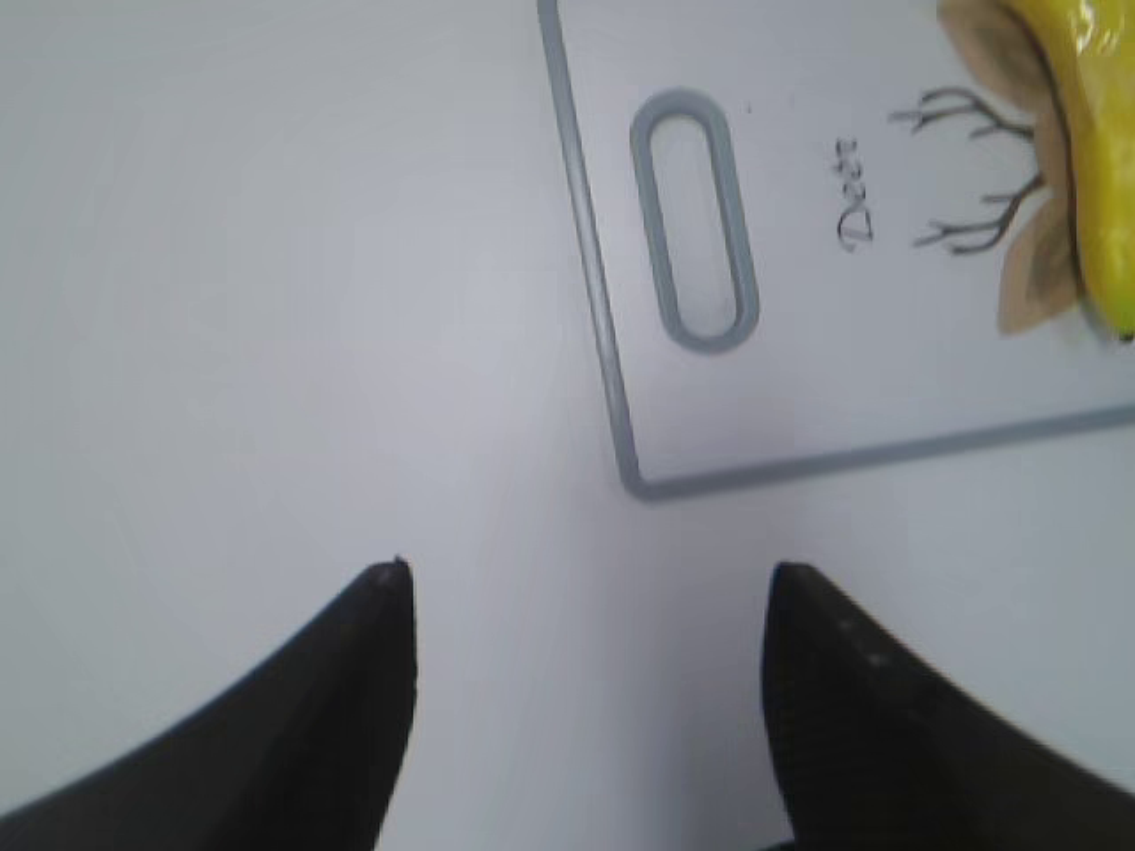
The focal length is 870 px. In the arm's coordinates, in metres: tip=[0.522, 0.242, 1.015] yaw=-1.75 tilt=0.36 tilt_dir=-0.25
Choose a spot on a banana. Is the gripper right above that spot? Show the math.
Banana: pixel (1086, 36)
Where the gripper would land: (563, 478)
Error right in the picture ≈ 0.190 m
Error up in the picture ≈ 0.168 m
Picture right, in the arm's axes = (cos(yaw), sin(yaw)) = (cos(-1.75), sin(-1.75)) = (-0.178, -0.984)
Picture up, in the arm's axes = (-sin(yaw), cos(yaw)) = (0.984, -0.178)
Move = error right * picture right + error up * picture up = 0.190 * (-0.178, -0.984) + 0.168 * (0.984, -0.178) = (0.131, -0.217) m
Target = tip + move = (0.522, 0.242) + (0.131, -0.217) = (0.653, 0.025) m
Length of the move = sqrt(0.131^2 + (-0.217)^2) = 0.253 m
Lined up (within 0.02 m)? 0.253 >= 0.02, so no
